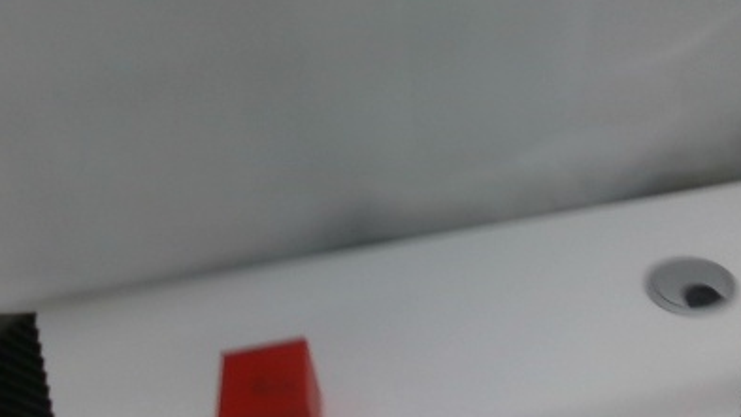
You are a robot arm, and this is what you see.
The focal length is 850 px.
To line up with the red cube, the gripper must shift left.
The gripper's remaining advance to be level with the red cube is 28 centimetres.
